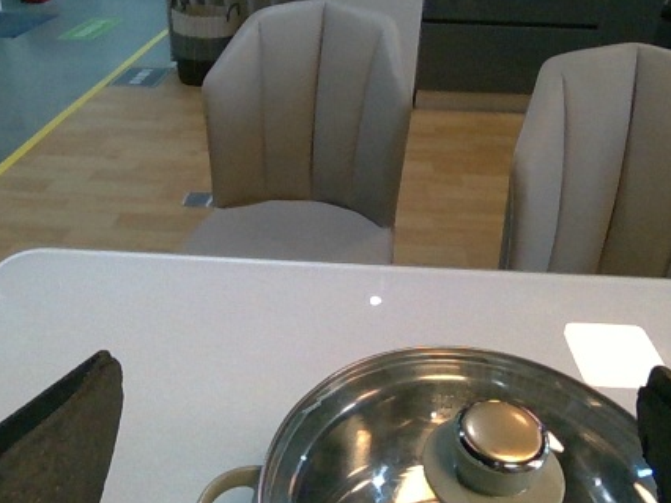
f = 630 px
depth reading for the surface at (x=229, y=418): 0.57 m.
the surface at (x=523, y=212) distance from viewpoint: 1.12 m.
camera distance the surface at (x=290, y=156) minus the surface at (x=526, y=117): 0.42 m.
